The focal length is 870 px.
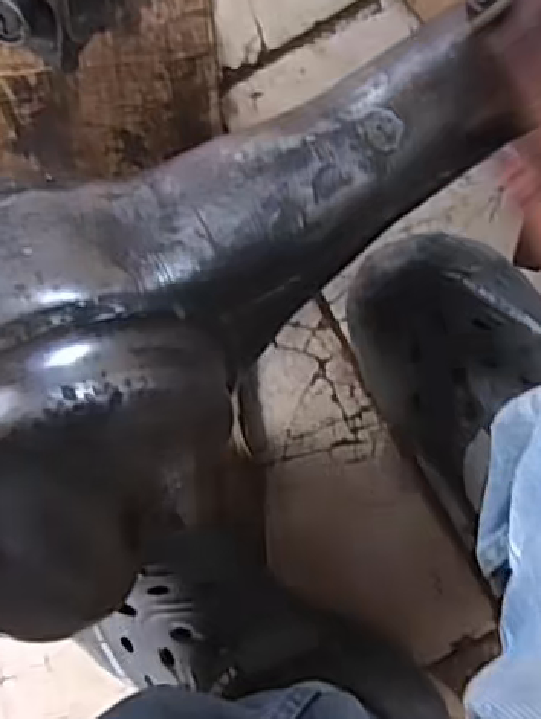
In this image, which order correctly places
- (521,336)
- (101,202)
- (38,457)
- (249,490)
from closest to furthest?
1. (38,457)
2. (101,202)
3. (521,336)
4. (249,490)

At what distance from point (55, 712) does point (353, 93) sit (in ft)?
1.574

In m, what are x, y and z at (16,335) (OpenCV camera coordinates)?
(-0.099, -0.010, 0.339)

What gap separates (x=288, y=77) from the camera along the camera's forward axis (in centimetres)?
55.1

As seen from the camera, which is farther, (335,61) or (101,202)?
(335,61)

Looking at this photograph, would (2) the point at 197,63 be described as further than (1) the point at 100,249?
Yes

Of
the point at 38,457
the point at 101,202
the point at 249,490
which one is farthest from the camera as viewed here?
the point at 249,490

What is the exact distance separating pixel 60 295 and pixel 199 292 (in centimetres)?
7.1

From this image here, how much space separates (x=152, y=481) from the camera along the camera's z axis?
43.2 cm

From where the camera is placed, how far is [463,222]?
0.557 metres

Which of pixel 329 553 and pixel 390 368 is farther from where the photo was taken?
pixel 329 553

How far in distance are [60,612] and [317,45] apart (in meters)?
0.369

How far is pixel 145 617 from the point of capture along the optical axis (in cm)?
55.2

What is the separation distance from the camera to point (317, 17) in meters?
0.542

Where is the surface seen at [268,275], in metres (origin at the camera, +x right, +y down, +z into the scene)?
(-0.001, -0.041, 0.426)

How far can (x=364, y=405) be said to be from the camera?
58.7cm

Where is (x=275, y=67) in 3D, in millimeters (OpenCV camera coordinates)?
(3, -187, 551)

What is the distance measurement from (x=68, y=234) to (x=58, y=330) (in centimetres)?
4.5

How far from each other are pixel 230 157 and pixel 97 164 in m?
0.189

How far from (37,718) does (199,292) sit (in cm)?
39.6

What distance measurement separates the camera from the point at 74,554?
0.397 m

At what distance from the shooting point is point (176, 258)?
1.258ft

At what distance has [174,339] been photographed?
15.62 inches
